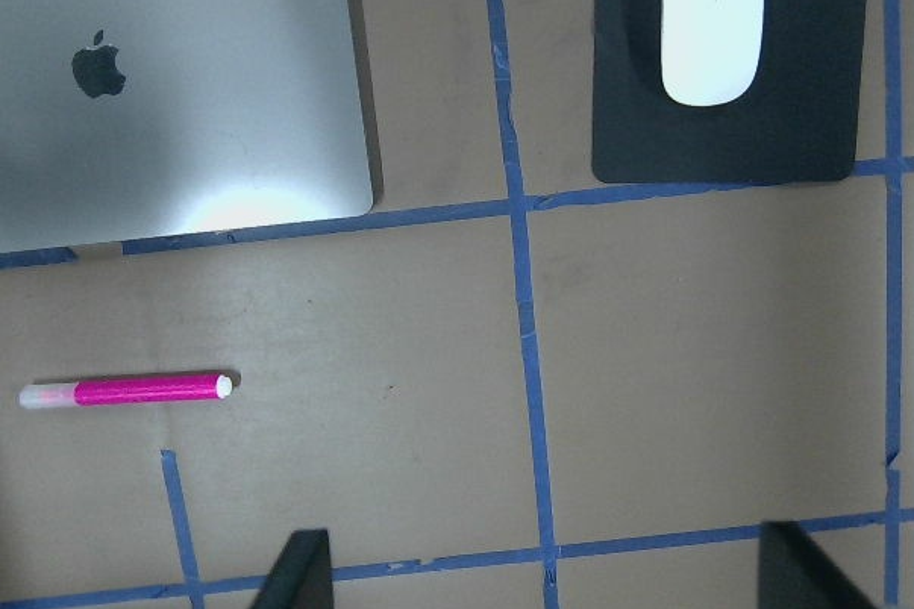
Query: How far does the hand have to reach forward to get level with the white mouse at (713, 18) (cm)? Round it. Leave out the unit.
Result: 27
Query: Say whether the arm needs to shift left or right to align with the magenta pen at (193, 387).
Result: left
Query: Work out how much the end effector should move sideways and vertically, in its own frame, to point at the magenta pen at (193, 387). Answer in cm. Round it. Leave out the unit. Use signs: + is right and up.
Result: -20, -3
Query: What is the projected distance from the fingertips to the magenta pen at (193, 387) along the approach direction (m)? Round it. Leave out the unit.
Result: 0.29
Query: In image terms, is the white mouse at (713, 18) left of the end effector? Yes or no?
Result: No.
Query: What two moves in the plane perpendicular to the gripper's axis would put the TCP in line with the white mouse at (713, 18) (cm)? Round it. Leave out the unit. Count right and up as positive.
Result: 12, 19
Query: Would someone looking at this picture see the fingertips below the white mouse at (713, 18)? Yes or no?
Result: Yes.
